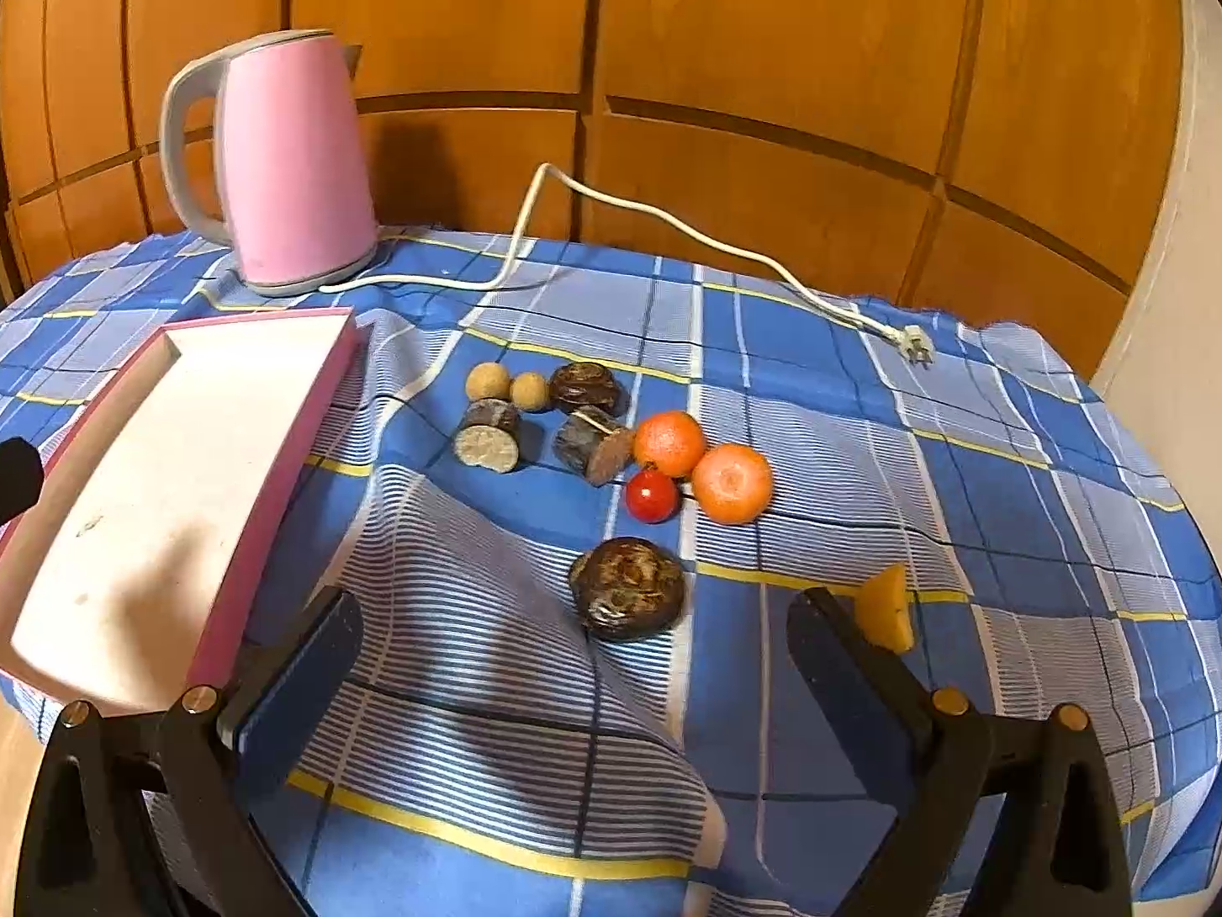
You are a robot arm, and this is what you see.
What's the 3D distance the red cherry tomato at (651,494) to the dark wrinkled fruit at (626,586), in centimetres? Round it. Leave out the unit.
6
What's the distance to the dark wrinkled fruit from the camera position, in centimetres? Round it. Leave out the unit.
20
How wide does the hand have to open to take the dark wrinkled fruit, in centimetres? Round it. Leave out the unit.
5
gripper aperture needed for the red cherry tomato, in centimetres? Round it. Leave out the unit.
3
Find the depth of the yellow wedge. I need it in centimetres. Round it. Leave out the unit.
20
